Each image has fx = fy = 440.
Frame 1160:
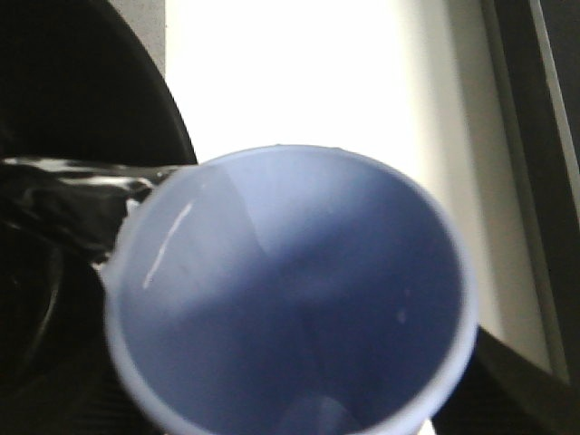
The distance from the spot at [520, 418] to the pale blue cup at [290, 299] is 9.6 centimetres.
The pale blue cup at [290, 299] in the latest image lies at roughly 15.3 centimetres from the camera.
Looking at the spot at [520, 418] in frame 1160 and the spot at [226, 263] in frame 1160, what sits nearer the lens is the spot at [520, 418] in frame 1160.
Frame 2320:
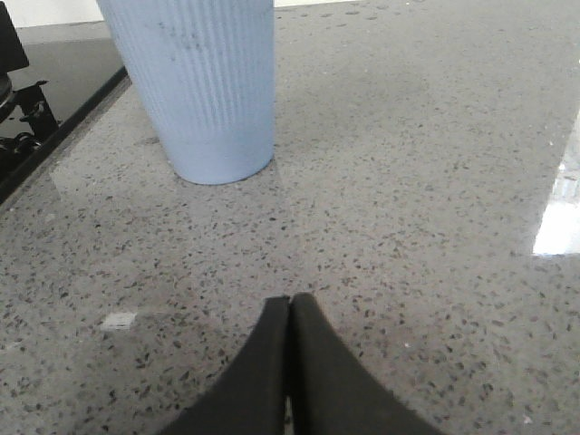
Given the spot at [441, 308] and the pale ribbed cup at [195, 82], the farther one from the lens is the pale ribbed cup at [195, 82].
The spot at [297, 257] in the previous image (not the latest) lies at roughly 14.8 centimetres from the camera.
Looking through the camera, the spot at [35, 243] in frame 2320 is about 20.0 centimetres away.
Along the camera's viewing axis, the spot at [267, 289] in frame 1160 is 14.8 centimetres out.
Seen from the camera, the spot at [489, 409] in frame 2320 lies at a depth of 12.7 centimetres.
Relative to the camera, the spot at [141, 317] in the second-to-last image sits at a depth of 10.1 centimetres.
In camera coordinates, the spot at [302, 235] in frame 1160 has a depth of 14.5 centimetres.
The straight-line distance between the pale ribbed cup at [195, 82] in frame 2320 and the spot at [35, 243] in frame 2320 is 10.2 centimetres.
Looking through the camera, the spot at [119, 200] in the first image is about 13.3 centimetres away.
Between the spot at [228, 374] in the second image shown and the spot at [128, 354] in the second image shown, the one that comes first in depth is the spot at [228, 374] in the second image shown.
